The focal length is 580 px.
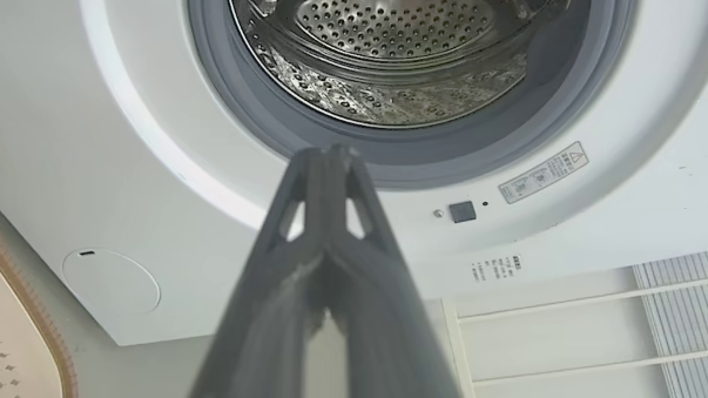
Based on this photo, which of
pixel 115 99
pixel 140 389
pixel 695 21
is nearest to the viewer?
pixel 695 21

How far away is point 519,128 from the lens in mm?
503

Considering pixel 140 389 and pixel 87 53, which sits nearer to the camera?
pixel 87 53

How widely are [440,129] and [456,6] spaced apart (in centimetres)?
33.8

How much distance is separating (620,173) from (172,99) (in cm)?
40.0

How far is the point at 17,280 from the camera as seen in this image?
460mm

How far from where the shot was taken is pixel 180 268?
24.93 inches

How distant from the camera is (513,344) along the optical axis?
1.901 metres

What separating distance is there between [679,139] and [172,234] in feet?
1.563

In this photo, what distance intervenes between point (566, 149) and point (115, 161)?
0.412 m

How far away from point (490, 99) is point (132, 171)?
34.4 centimetres

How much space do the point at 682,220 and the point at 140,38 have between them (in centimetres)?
50.1

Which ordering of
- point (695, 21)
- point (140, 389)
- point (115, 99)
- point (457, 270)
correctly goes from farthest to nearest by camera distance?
point (140, 389)
point (457, 270)
point (115, 99)
point (695, 21)

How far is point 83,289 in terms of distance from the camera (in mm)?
676

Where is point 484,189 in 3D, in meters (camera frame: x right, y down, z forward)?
(0.121, -0.009, 0.552)

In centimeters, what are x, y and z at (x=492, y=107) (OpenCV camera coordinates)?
(12.6, -8.4, 52.8)

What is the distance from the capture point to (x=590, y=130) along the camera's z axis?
1.631 ft

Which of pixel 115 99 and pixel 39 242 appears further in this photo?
pixel 39 242

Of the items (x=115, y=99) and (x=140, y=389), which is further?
(x=140, y=389)

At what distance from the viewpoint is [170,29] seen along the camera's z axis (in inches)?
18.27

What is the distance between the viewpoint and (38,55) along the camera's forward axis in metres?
0.471

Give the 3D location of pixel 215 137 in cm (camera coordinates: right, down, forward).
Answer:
(-12.9, -5.7, 53.2)

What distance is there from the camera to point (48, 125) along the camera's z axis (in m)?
0.519
